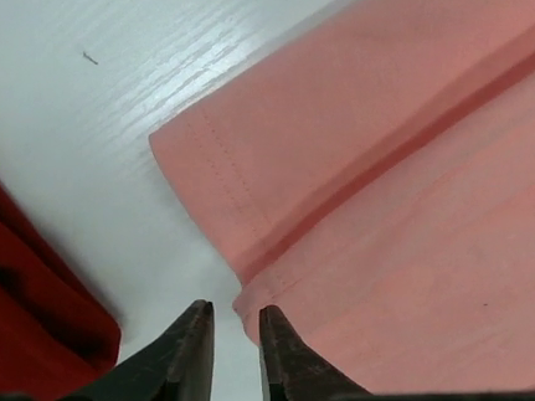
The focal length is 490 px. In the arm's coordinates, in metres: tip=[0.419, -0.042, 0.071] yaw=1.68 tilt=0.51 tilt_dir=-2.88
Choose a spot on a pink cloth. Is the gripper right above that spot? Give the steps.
Pink cloth: pixel (421, 179)
Going straight down, the gripper lands at: (251, 250)
Offset right in the image ≈ 0.061 m
Offset up in the image ≈ 0.032 m
Image right, in the arm's axes = (cos(yaw), sin(yaw)) = (cos(1.68), sin(1.68)) = (-0.109, 0.994)
Image up, in the arm's axes = (-sin(yaw), cos(yaw)) = (-0.994, -0.109)
Move = offset right × image right + offset up × image up = 0.061 × (-0.109, 0.994) + 0.032 × (-0.994, -0.109) = (-0.038, 0.057) m
New position = tip + move = (0.419, -0.042) + (-0.038, 0.057) = (0.381, 0.015) m
Length of the move = √((-0.038)² + 0.057²) = 0.069 m
Lined up (within 0.02 m)? 0.069 ≥ 0.02, so no
